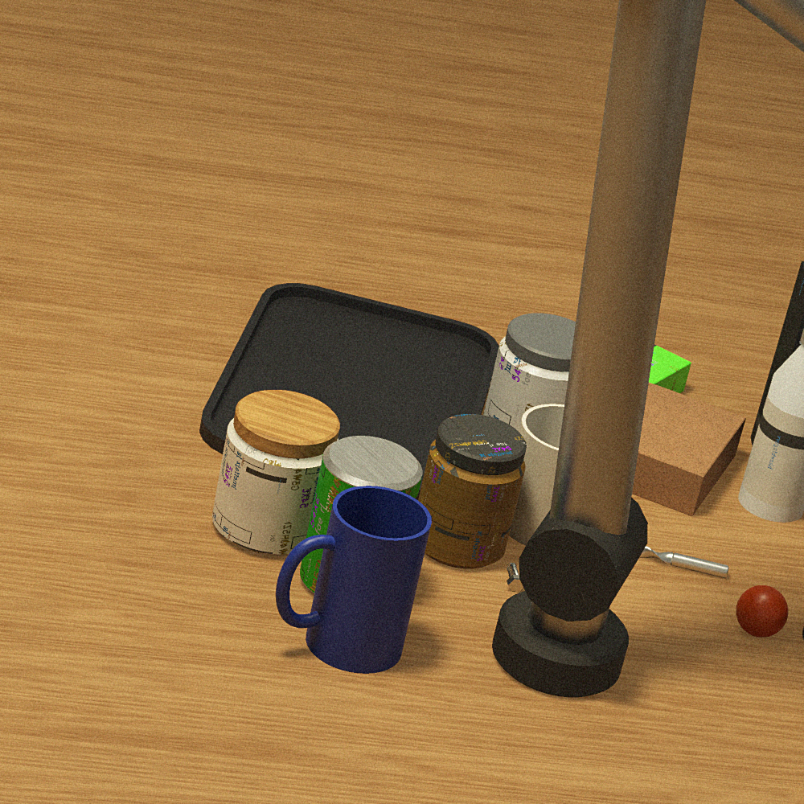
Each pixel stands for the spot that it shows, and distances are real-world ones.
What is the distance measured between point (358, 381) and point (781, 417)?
363mm

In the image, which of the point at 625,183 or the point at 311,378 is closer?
the point at 625,183

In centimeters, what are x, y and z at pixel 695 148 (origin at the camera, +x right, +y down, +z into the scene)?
(31.8, -27.5, 285.9)

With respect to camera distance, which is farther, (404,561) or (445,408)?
(445,408)

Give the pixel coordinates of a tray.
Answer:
(356, 365)

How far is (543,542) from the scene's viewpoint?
6.091ft

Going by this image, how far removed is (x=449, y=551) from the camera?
201.5 cm

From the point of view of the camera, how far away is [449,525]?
2.005 metres

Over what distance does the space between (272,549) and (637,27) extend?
1.702 ft

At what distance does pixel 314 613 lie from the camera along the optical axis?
187.8 cm

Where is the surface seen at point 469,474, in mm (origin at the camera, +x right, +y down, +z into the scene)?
(51, 55, 1985)

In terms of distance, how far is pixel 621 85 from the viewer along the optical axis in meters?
1.715

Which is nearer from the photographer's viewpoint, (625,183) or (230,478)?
(625,183)

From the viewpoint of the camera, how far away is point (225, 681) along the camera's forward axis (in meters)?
1.842

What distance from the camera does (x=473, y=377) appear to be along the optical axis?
2297 millimetres

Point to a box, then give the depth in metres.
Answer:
(683, 449), 2.178 metres

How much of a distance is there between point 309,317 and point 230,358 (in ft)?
0.443

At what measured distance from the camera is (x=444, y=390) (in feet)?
7.435

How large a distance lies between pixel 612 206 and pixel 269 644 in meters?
0.409
